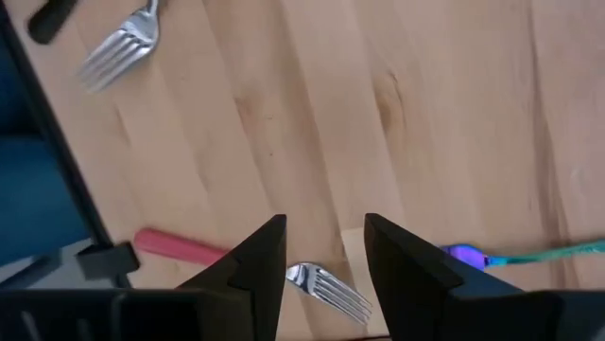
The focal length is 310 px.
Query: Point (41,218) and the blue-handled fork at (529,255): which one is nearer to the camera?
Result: The blue-handled fork at (529,255) is closer to the camera.
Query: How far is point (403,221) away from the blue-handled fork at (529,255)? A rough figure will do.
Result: My estimate is 8 centimeters.
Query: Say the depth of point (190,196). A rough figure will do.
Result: Looks like 23 centimeters.
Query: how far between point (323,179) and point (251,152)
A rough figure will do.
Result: Around 5 centimeters.
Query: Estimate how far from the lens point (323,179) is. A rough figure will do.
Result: The depth is 21 centimeters.
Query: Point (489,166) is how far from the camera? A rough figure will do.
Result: That's 19 centimeters.
